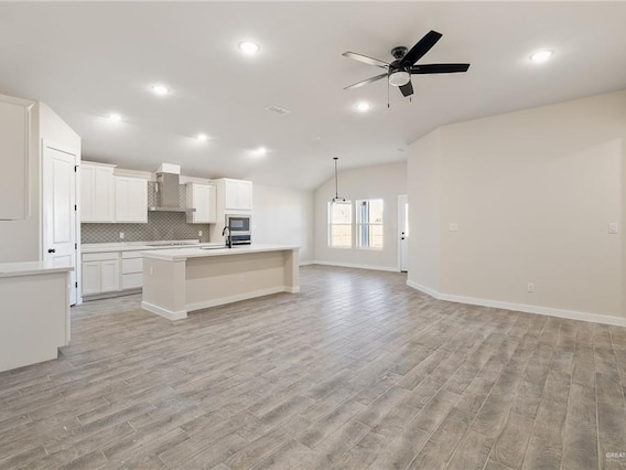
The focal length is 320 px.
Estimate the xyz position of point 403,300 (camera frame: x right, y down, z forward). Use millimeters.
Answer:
(1561, 1123, 5421)

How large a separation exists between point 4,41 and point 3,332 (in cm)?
262

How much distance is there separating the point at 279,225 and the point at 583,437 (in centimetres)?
855

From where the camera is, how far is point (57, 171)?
4.78 meters

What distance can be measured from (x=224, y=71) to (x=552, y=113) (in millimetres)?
4446

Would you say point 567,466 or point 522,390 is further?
point 522,390

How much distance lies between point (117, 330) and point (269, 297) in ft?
7.83

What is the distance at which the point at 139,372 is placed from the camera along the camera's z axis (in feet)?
9.17

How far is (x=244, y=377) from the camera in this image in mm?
2686

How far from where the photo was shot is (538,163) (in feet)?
14.9

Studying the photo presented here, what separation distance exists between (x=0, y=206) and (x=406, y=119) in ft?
16.6

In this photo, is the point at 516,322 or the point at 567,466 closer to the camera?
the point at 567,466

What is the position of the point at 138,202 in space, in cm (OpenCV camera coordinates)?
(-358, -67, 655)

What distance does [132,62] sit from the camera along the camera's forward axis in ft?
10.8

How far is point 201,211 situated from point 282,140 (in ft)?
9.10

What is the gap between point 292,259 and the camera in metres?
6.11

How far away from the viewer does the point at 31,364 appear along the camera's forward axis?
2953 millimetres

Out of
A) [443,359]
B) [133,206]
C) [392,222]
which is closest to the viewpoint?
[443,359]

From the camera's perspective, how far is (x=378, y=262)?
9.33 meters

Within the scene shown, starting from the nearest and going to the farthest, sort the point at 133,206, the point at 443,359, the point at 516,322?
the point at 443,359 < the point at 516,322 < the point at 133,206

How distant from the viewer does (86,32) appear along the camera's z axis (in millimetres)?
2772

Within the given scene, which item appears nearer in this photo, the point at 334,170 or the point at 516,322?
the point at 516,322

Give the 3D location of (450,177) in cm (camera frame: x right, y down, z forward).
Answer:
(234, -99, 538)
